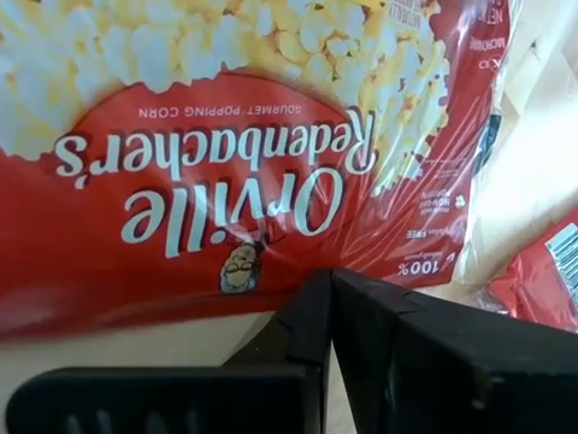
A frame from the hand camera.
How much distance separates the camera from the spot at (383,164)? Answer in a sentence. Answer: The camera is separated from the spot at (383,164) by 11.2 centimetres.
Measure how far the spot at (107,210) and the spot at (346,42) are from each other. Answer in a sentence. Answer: Measured point to point, the spot at (107,210) and the spot at (346,42) are 7.1 centimetres apart.
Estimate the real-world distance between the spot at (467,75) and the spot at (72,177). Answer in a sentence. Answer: The spot at (467,75) and the spot at (72,177) are 11.3 centimetres apart.
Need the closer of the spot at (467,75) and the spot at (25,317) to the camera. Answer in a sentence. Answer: Measured from the camera, the closer of the spot at (467,75) and the spot at (25,317) is the spot at (25,317).
